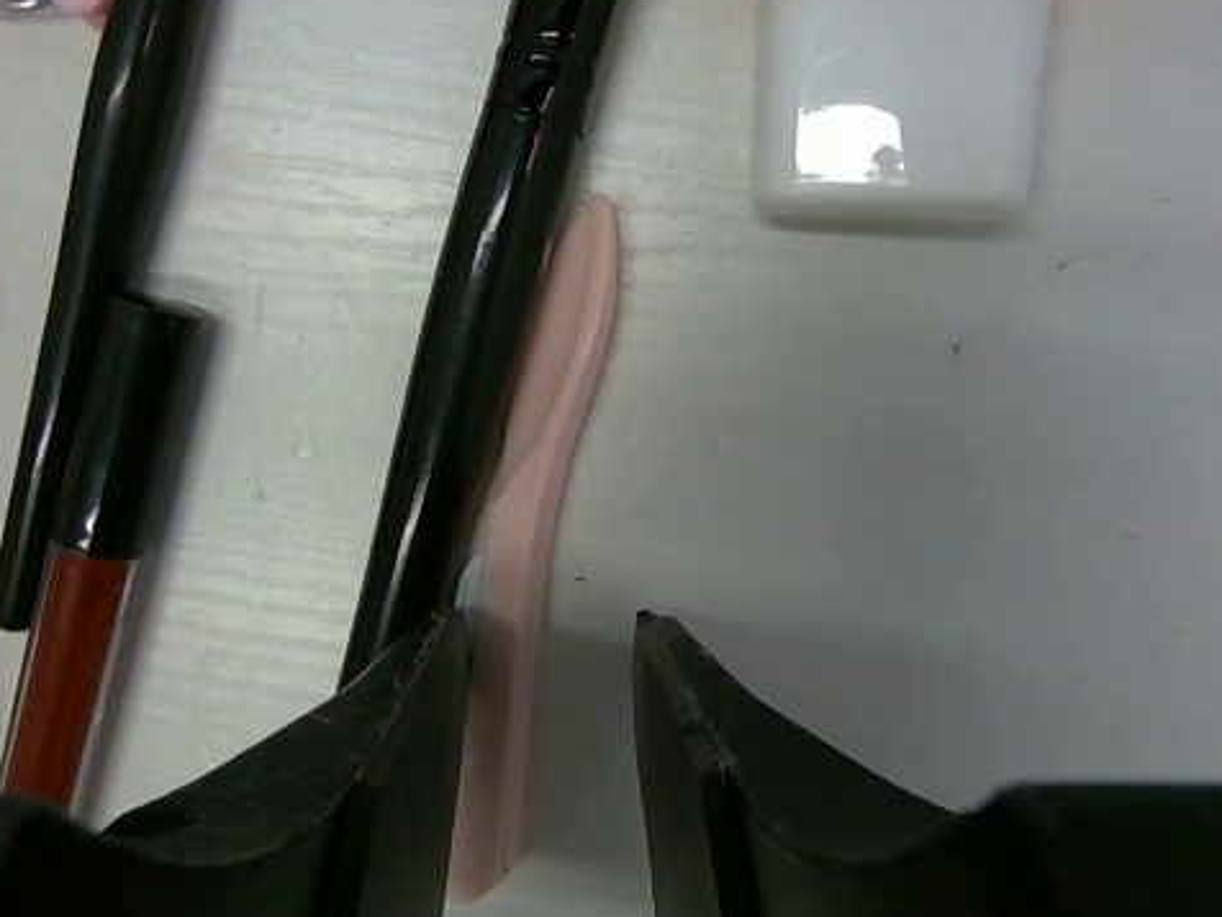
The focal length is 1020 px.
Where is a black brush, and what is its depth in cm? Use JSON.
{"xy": [512, 217], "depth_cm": 13.4}
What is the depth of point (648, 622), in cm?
13.7
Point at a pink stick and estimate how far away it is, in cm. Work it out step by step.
Position in the image: (560, 371)
Edge pixels: (462, 901), (586, 208)
Span in pixels = √((586 − 462)² + (901 − 208)²) = 704 px
True span ≈ 10.6 cm
Depth = focal length × true span / span in pixels = 1020 × 10.6 / 704 = 15.4 cm
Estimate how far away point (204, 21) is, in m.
0.144
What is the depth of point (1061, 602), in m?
0.141
